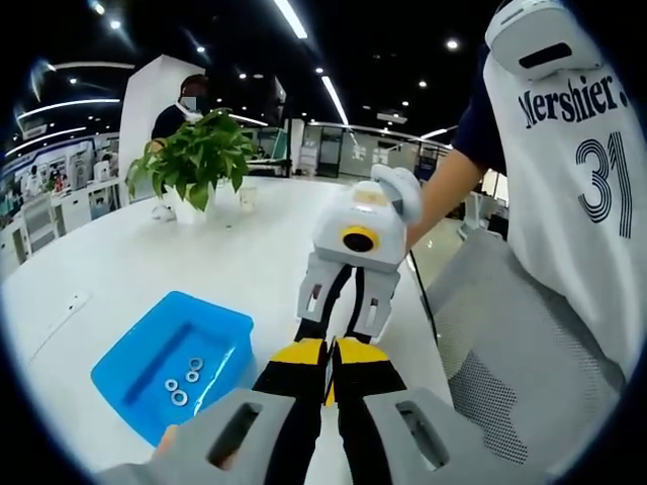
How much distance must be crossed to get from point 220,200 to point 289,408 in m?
0.971

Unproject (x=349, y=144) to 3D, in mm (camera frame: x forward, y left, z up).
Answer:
(5334, -640, 2685)

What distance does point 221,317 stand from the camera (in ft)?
0.691

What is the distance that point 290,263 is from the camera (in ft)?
1.423

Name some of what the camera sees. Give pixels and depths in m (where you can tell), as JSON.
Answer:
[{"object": "potted plant", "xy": [197, 163], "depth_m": 0.390}, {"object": "container", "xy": [122, 354]}]

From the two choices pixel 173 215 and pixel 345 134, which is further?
pixel 345 134

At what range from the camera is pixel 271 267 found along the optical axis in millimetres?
409

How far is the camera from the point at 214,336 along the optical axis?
224 millimetres

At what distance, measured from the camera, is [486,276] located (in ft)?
0.811

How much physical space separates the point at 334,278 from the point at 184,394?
0.202m

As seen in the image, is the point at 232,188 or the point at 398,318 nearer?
the point at 398,318

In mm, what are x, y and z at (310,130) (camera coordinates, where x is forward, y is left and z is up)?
(5301, 411, 3123)

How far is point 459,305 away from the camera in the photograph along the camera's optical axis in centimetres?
27.5

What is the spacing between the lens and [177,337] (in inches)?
8.03

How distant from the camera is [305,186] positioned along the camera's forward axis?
4.517 feet

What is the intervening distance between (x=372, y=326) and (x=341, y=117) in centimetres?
595.7

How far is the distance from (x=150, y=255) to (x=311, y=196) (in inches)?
32.59

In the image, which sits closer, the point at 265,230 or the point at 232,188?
the point at 265,230
